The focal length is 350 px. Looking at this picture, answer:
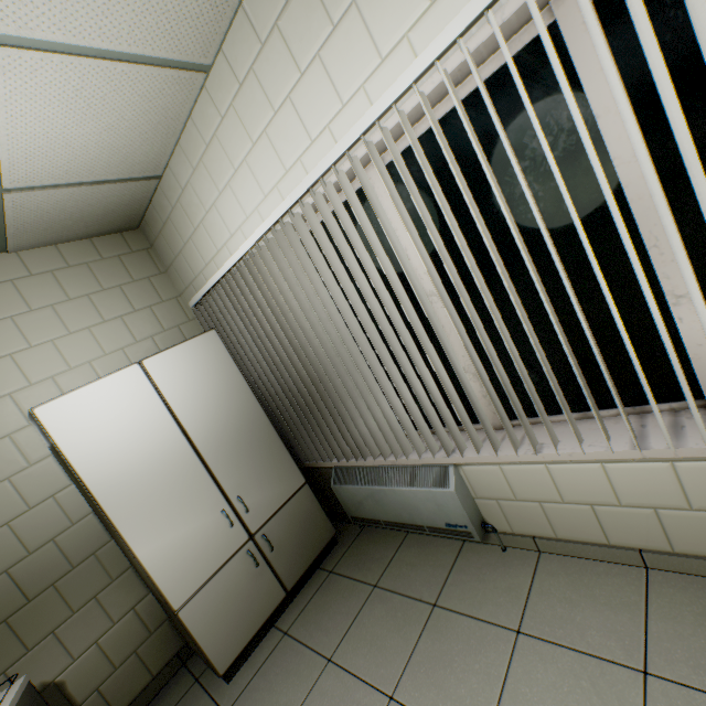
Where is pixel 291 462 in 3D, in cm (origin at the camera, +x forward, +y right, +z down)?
(295, -51, 92)

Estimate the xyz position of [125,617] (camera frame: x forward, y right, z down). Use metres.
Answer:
(2.53, -1.63, 1.89)

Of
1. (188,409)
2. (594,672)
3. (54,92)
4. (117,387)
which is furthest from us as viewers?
(188,409)

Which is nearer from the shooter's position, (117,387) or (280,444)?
(117,387)

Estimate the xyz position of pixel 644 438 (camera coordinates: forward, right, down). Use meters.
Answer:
(1.46, 1.20, 0.35)

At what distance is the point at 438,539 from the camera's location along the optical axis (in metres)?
2.54

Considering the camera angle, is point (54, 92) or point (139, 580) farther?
point (139, 580)

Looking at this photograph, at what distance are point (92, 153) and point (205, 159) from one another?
0.63m

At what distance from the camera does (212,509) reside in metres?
2.46

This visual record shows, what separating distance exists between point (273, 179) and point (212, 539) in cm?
237

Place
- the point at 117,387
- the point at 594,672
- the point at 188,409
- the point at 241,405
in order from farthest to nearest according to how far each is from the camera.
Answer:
1. the point at 241,405
2. the point at 188,409
3. the point at 117,387
4. the point at 594,672

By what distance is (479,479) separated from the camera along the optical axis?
2127mm

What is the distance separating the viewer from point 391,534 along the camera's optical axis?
285 cm

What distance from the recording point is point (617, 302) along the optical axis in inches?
58.4

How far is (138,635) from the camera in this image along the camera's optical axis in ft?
8.38

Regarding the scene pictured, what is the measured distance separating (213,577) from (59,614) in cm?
102

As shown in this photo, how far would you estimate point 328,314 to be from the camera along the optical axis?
207 centimetres

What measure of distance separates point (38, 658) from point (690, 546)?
145 inches

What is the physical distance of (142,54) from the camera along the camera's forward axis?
168 cm

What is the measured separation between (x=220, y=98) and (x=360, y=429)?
2197 millimetres

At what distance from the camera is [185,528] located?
2.32 m

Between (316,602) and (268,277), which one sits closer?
(268,277)

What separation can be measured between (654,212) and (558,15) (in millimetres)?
746
